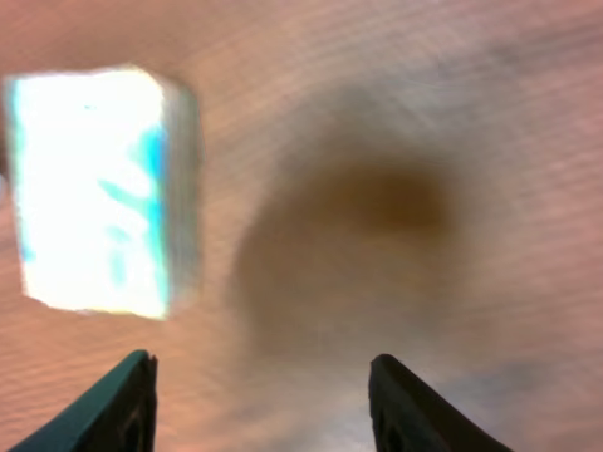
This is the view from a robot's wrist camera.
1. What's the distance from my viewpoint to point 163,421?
6.4in.
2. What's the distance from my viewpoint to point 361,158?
5.3in.
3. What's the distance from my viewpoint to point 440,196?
5.2in.
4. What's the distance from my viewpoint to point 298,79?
5.3in.
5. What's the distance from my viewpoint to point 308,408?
5.9in.
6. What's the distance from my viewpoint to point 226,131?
5.6in.
